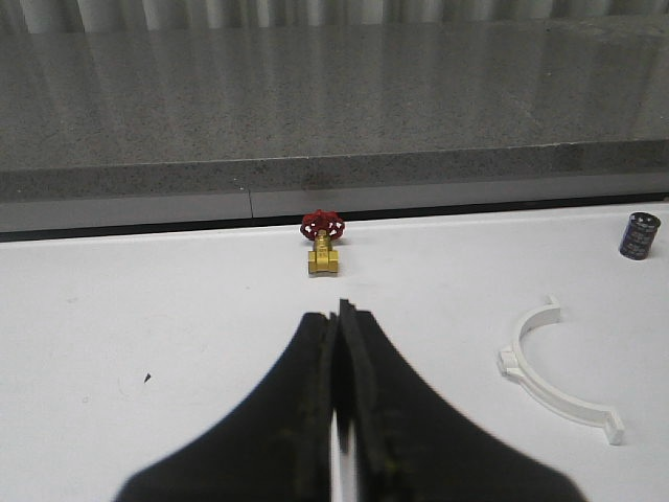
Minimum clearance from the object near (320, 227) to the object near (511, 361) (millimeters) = 188
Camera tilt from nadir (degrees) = 53
